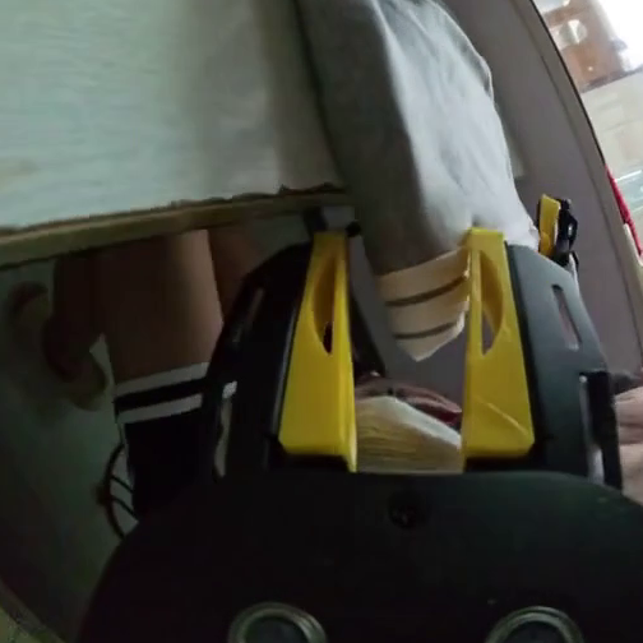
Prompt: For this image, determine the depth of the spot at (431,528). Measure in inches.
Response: 2.0

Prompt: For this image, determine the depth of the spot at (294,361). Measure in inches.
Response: 3.3

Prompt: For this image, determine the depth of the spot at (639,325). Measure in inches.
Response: 30.5

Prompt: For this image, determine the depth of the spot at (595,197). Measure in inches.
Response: 27.7

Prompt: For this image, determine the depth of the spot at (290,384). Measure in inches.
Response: 3.2

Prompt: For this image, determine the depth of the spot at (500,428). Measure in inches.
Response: 2.5

